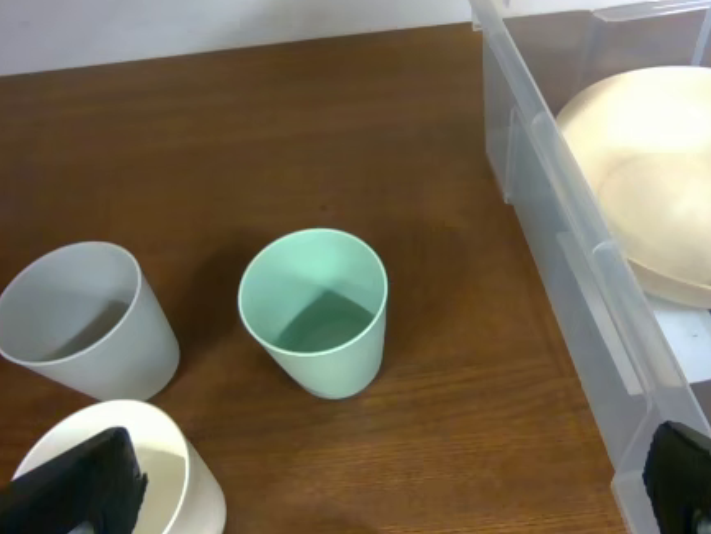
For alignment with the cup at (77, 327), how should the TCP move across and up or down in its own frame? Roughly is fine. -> 198 millimeters to the left, then 106 millimeters down
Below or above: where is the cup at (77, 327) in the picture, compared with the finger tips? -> above
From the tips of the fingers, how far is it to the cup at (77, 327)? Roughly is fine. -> approx. 305 millimeters
